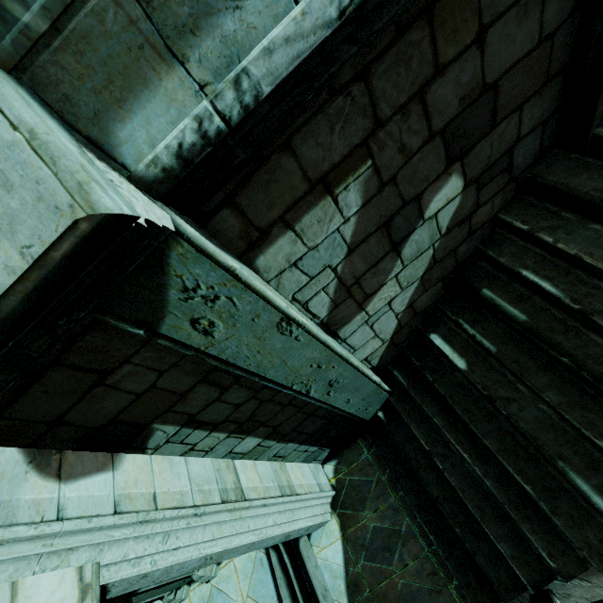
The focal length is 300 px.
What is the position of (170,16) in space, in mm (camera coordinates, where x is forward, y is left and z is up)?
(951, 415, 899)

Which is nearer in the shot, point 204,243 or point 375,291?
point 204,243

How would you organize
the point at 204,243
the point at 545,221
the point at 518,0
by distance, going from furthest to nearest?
the point at 545,221 > the point at 518,0 > the point at 204,243

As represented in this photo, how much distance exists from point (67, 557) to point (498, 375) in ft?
12.3

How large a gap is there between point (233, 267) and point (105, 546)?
6.55ft

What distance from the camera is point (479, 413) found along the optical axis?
3.29 meters

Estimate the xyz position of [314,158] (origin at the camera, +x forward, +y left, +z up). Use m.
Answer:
(1.73, -0.07, 0.82)

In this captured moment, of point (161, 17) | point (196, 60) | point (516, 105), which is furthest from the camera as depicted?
point (516, 105)

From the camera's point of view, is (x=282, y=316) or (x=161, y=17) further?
(x=282, y=316)

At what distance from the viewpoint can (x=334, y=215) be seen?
80.7 inches

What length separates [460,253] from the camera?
313 centimetres

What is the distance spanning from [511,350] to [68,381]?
12.2ft

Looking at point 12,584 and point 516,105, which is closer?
point 12,584

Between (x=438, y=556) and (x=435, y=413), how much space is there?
1.83m

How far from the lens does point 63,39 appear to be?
34.8 inches

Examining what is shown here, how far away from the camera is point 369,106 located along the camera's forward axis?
168cm

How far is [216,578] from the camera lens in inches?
233

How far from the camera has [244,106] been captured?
1.19m

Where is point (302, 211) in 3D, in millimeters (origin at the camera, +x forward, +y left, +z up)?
(1931, -9, 576)

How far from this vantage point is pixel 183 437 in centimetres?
298

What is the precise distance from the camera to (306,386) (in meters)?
2.95

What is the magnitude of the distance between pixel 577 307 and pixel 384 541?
3.77m

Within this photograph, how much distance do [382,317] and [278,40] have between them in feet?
8.68
